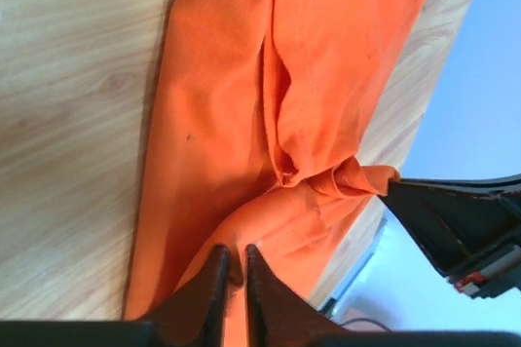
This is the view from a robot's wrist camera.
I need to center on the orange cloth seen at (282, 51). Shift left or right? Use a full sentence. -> For alignment with the orange cloth seen at (282, 51), the direction of travel is right.
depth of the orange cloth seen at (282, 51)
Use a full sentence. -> The range from the camera to the orange cloth seen at (282, 51) is 14.6cm.
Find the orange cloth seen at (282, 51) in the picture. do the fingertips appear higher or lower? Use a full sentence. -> In the picture, the fingertips appear lower than the orange cloth seen at (282, 51).
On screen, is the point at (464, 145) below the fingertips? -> No.
